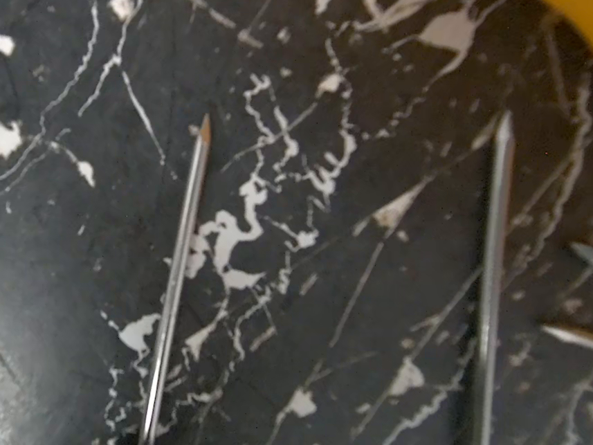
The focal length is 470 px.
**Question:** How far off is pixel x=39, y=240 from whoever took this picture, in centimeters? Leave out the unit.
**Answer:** 8.4

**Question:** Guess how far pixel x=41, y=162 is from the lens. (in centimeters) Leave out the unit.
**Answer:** 8.3

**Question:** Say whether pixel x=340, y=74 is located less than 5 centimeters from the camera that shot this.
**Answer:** No.

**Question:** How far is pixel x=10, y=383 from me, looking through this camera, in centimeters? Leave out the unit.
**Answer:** 8.4

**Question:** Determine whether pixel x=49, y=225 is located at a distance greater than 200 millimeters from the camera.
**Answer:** No.

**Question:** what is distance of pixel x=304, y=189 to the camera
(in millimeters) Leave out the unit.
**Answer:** 100

